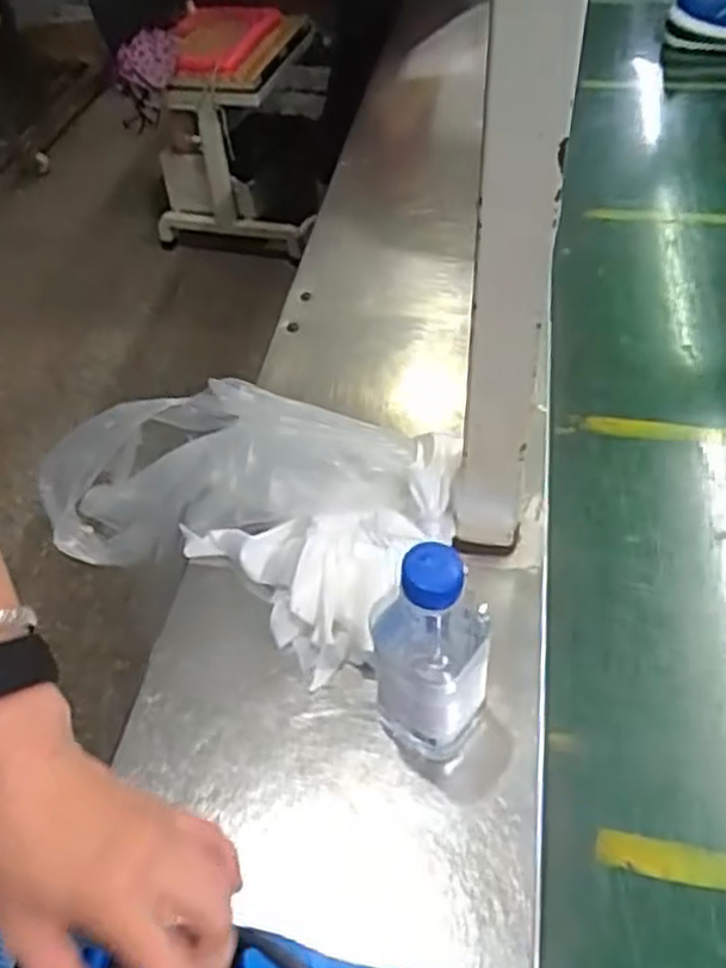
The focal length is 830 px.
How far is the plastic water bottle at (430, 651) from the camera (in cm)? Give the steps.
Edges: (434, 542), (434, 762)
Physical size ≈ 12.7 cm
Size in pixels = 762 - 542 = 220 px
Distance = focal length * physical size / size in pixels = 830 * 12.7 / 220 = 47.9 cm
